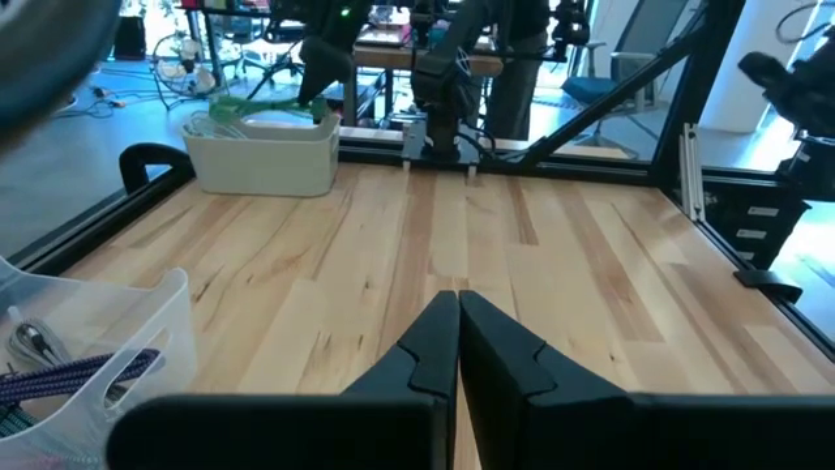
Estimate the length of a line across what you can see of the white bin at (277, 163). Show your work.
True size ≈ 19.1 cm
Edges: (193, 164), (337, 154)
Apparent size = √((337 − 193)² + (164 − 154)²) = 144 px
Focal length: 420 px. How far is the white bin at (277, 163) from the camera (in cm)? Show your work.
Distance from the camera = focal length × true size / apparent size = 420 × 19.1 / 144 = 55.7 cm
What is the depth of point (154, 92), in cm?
373.5
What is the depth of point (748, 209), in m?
0.686
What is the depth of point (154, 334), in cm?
27.0
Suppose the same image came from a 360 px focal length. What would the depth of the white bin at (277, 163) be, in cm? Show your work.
Distance from the camera = focal length × true size / apparent size = 360 × 19.1 / 144 = 47.8 cm
